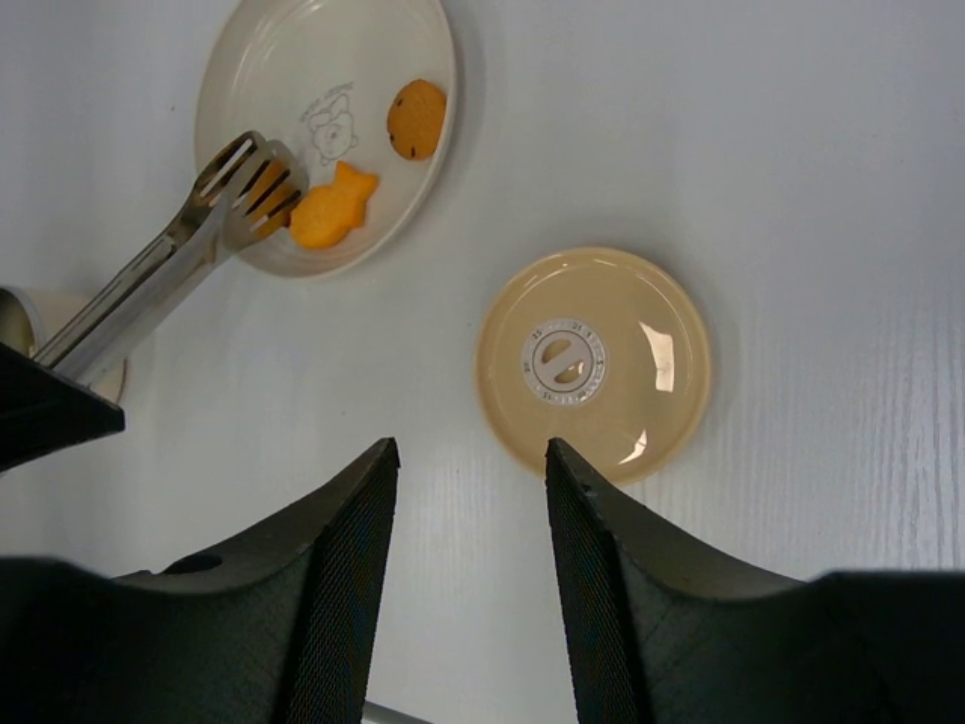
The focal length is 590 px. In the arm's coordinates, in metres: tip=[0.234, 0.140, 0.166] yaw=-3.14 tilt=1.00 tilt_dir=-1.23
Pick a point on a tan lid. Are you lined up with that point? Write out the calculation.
Tan lid: pixel (594, 350)
Spot straight below the gripper: (611, 424)
Gap right in the picture: about -0.007 m
Gap up in the picture: about 0.035 m
Picture right, in the arm's axes = (cos(yaw), sin(yaw)) = (cos(-3.14), sin(-3.14)) = (-1.000, -0.002)
Picture up, in the arm's axes = (-sin(yaw), cos(yaw)) = (0.002, -1.000)
Move = gap right * picture right + gap up * picture up = -0.007 * (-1.000, -0.002) + 0.035 * (0.002, -1.000) = (0.007, -0.035) m
Goal = tip + move = (0.234, 0.140) + (0.007, -0.035) = (0.241, 0.105) m
Length of the move = sqrt(0.007^2 + (-0.035)^2) = 0.036 m
Lined up (within 0.02 m)? 0.036 >= 0.02, so no
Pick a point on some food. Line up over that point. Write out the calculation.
Food: pixel (416, 113)
Spot straight below the gripper: (611, 424)
Gap right in the picture: about -0.105 m
Gap up in the picture: about 0.169 m
Picture right, in the arm's axes = (cos(yaw), sin(yaw)) = (cos(-3.14), sin(-3.14)) = (-1.000, -0.002)
Picture up, in the arm's axes = (-sin(yaw), cos(yaw)) = (0.002, -1.000)
Move = gap right * picture right + gap up * picture up = -0.105 * (-1.000, -0.002) + 0.169 * (0.002, -1.000) = (0.105, -0.169) m
Goal = tip + move = (0.234, 0.140) + (0.105, -0.169) = (0.339, -0.029) m
Length of the move = sqrt(0.105^2 + (-0.169)^2) = 0.199 m
Lined up to begin with (within 0.02 m)? 0.199 >= 0.02, so no
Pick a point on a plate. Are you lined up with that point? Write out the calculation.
Plate: pixel (306, 74)
Spot straight below the gripper: (611, 424)
Gap right in the picture: about -0.193 m
Gap up in the picture: about 0.215 m
Picture right, in the arm's axes = (cos(yaw), sin(yaw)) = (cos(-3.14), sin(-3.14)) = (-1.000, -0.002)
Picture up, in the arm's axes = (-sin(yaw), cos(yaw)) = (0.002, -1.000)
Move = gap right * picture right + gap up * picture up = -0.193 * (-1.000, -0.002) + 0.215 * (0.002, -1.000) = (0.193, -0.215) m
Goal = tip + move = (0.234, 0.140) + (0.193, -0.215) = (0.427, -0.075) m
Length of the move = sqrt(0.193^2 + (-0.215)^2) = 0.289 m
Lined up (within 0.02 m)? 0.289 >= 0.02, so no
